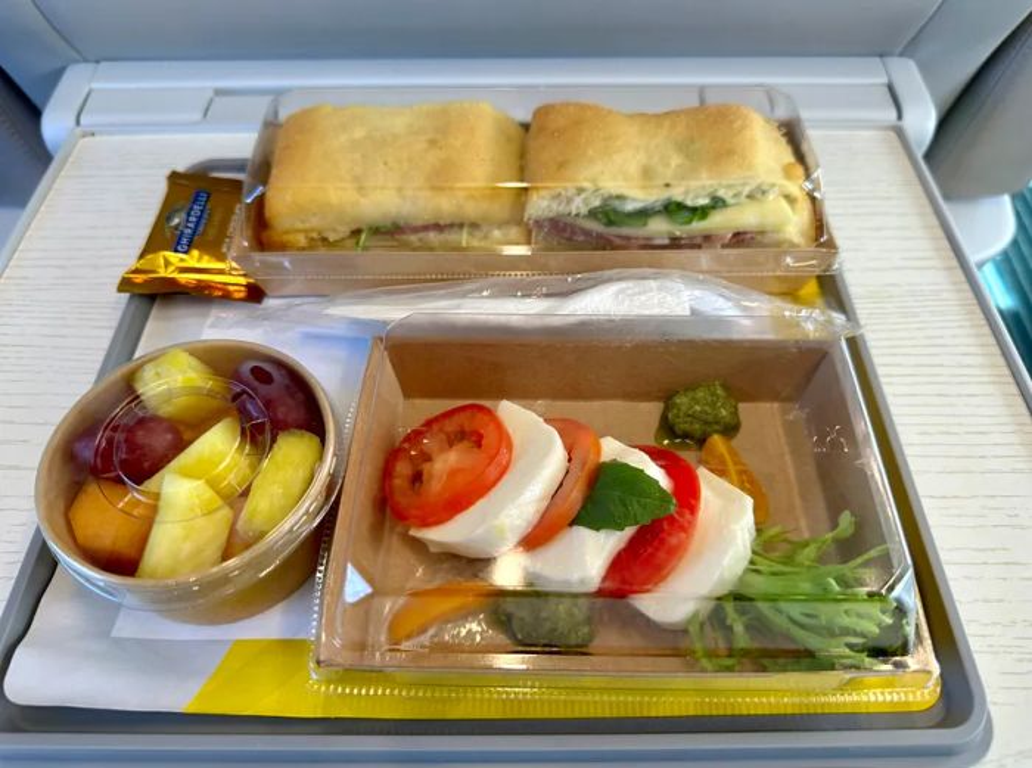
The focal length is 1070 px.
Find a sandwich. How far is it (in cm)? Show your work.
Pixel: (664, 180)
Edge pixels: (525, 168), (805, 189)
Size in pixels = sqrt((805 - 525)**2 + (189 - 168)**2) = 281 px
Physical size ~ 10.3 cm
Depth = focal length * physical size / size in pixels = 1070 * 10.3 / 281 = 39.2 cm
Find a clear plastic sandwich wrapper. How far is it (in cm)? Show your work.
Pixel: (530, 187)
Edge pixels: (246, 187), (821, 187)
Size in pixels = 821 - 246 = 575 px
Physical size ~ 21.4 cm
Depth = focal length * physical size / size in pixels = 1070 * 21.4 / 575 = 39.8 cm
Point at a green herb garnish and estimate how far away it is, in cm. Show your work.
Pixel: (802, 609)
Edge pixels: (687, 627), (894, 600)
Size in pixels = sqrt((894 - 687)**2 + (627 - 600)**2) = 209 px
Physical size ~ 5.9 cm
Depth = focal length * physical size / size in pixels = 1070 * 5.9 / 209 = 30.2 cm
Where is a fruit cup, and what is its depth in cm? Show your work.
Pixel: (192, 482)
Edge pixels: (50, 544), (333, 420)
Size in pixels = sqrt((333 - 50)**2 + (544 - 420)**2) = 309 px
Physical size ~ 9.1 cm
Depth = focal length * physical size / size in pixels = 1070 * 9.1 / 309 = 31.5 cm
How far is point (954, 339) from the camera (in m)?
0.391
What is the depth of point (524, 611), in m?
0.309
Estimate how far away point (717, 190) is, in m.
0.387
